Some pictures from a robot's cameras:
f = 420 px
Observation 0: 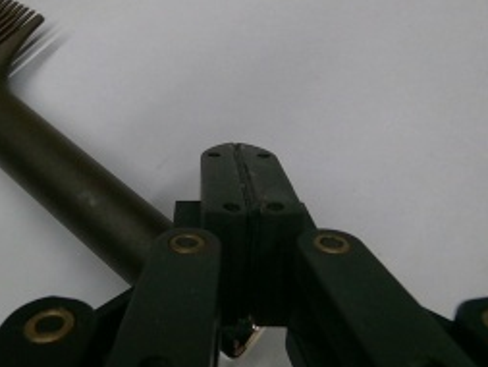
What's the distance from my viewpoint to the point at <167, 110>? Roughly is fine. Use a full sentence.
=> Along the camera's viewing axis, the point at <167, 110> is 5 inches out.
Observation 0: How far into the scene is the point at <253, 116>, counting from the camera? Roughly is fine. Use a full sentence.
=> The scene depth at the point at <253, 116> is 5 inches.
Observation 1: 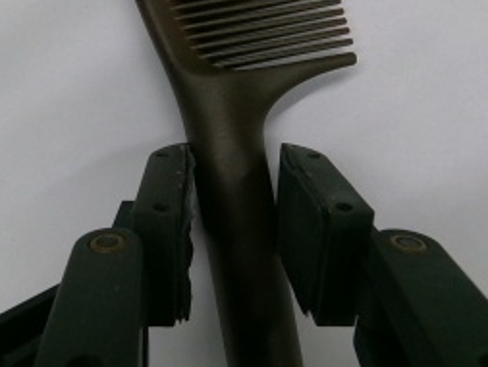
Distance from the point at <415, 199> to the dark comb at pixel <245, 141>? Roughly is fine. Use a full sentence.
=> The distance of the dark comb at pixel <245, 141> from the point at <415, 199> is about 2 inches.
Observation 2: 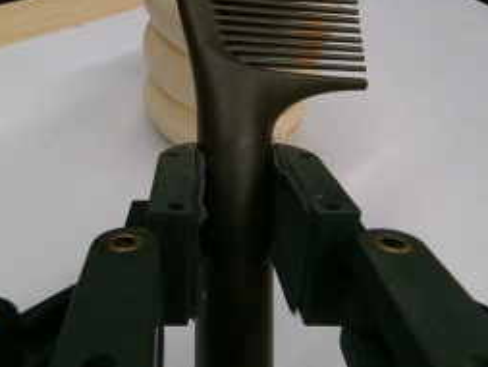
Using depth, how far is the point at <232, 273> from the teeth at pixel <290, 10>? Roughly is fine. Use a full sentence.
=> The distance separating the point at <232, 273> and the teeth at pixel <290, 10> is roughly 3 inches.
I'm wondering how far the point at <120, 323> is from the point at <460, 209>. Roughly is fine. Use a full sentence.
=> In the real scene, the point at <460, 209> and the point at <120, 323> are separated by 10 inches, point to point.
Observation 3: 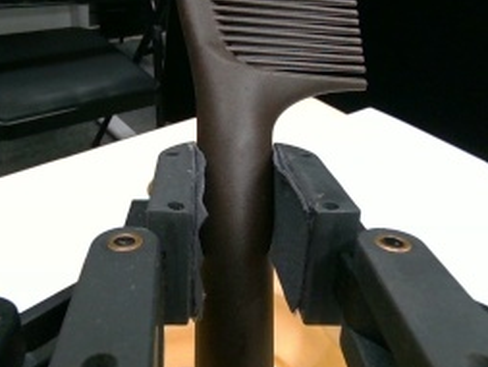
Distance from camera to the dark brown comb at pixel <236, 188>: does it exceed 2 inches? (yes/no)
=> Yes.
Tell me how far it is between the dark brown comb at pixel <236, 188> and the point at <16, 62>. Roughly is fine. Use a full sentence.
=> The dark brown comb at pixel <236, 188> and the point at <16, 62> sit about 37 inches from each other.
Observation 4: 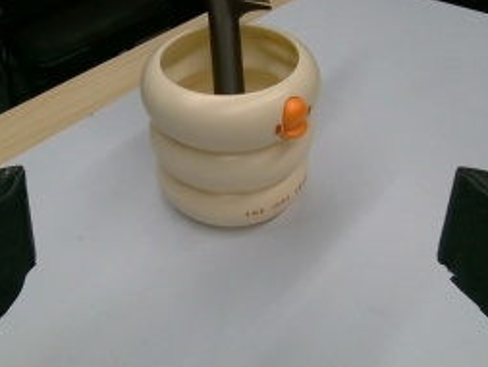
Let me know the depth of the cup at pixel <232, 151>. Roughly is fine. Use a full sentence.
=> The distance between the lens and the cup at pixel <232, 151> is 9 inches.
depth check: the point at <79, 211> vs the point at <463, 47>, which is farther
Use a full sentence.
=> Of the point at <79, 211> and the point at <463, 47>, the camera is farther from the point at <463, 47>.
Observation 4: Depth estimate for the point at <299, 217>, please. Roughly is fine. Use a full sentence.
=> From the lens, the point at <299, 217> is about 11 inches away.
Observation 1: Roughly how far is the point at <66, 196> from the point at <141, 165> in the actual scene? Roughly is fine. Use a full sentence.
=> From the point at <66, 196> to the point at <141, 165> it is 1 inch.
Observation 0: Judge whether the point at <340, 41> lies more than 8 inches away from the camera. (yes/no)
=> No.
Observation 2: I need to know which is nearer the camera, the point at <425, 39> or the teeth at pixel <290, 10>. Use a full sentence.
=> Looking at the point at <425, 39> and the teeth at pixel <290, 10>, what sits nearer the lens is the teeth at pixel <290, 10>.
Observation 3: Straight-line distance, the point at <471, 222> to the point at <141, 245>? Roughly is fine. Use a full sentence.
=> The distance separating the point at <471, 222> and the point at <141, 245> is roughly 12 inches.
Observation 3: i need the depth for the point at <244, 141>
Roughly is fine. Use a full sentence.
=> The camera sees the point at <244, 141> at a depth of 4 inches.
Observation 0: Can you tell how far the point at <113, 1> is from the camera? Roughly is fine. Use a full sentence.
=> The point at <113, 1> lies at roughly 6 inches from the camera.
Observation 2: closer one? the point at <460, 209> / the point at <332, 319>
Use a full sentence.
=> Comparing the point at <460, 209> and the point at <332, 319>, the smaller distance from the camera belongs to the point at <332, 319>.
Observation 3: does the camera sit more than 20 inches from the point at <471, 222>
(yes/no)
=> No.
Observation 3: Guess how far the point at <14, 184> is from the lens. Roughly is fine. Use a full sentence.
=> The point at <14, 184> appears at a camera distance of 12 inches.
